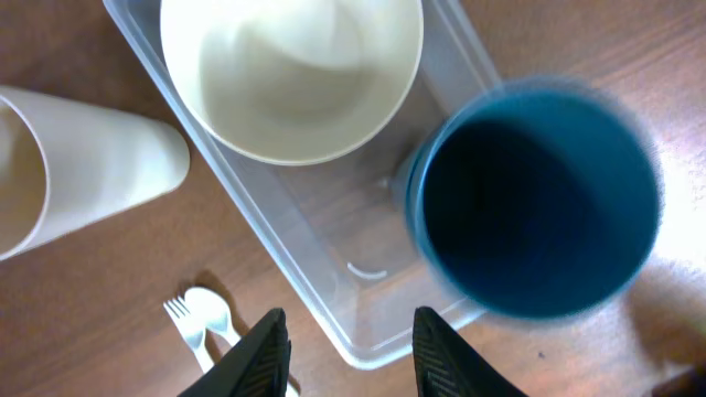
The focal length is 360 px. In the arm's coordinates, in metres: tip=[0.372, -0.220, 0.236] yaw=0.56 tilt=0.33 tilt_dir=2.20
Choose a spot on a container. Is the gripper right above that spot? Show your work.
Container: pixel (320, 211)
Spot straight below the gripper: (359, 202)
Offset right in the picture ~ -0.037 m
Offset up in the picture ~ -0.009 m
Picture right, in the arm's axes = (cos(yaw), sin(yaw)) = (cos(0.56), sin(0.56)) = (0.847, 0.531)
Picture up, in the arm's axes = (-sin(yaw), cos(yaw)) = (-0.531, 0.847)
Move = offset right * picture right + offset up * picture up = -0.037 * (0.847, 0.531) + (-0.009) * (-0.531, 0.847) = (-0.027, -0.027) m
Target = tip + move = (0.372, -0.220) + (-0.027, -0.027) = (0.345, -0.247) m
Length of the move = sqrt((-0.027)**2 + (-0.027)**2) = 0.038 m
Lined up (within 0.02 m)? 0.038 >= 0.02, so no
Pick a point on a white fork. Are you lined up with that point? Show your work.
White fork: pixel (190, 325)
Spot straight below the gripper: (359, 202)
Offset right in the picture ~ -0.168 m
Offset up in the picture ~ -0.126 m
Picture right, in the arm's axes = (cos(yaw), sin(yaw)) = (cos(0.56), sin(0.56)) = (0.847, 0.531)
Picture up, in the arm's axes = (-sin(yaw), cos(yaw)) = (-0.531, 0.847)
Move = offset right * picture right + offset up * picture up = -0.168 * (0.847, 0.531) + (-0.126) * (-0.531, 0.847) = (-0.075, -0.196) m
Target = tip + move = (0.372, -0.220) + (-0.075, -0.196) = (0.297, -0.416) m
Length of the move = sqrt((-0.075)**2 + (-0.196)**2) = 0.210 m
Lined up (within 0.02 m)? 0.210 >= 0.02, so no
